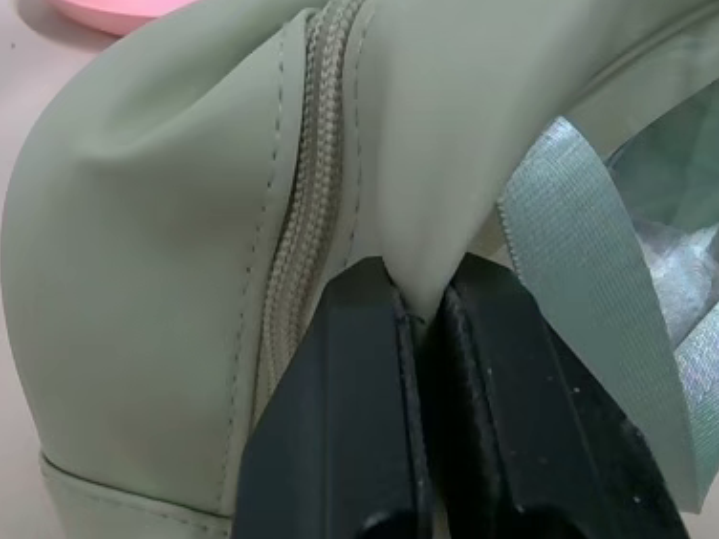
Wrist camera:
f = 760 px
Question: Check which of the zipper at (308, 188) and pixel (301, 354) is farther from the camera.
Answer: Probably the zipper at (308, 188).

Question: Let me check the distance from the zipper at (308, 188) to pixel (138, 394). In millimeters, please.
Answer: Estimated: 46 mm.

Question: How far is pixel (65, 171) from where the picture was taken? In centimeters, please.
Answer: Estimated at 11.3 cm.

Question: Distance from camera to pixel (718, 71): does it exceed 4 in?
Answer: yep

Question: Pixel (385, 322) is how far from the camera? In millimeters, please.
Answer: I'd estimate 76 mm.

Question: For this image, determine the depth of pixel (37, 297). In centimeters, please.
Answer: It's 12.2 cm away.

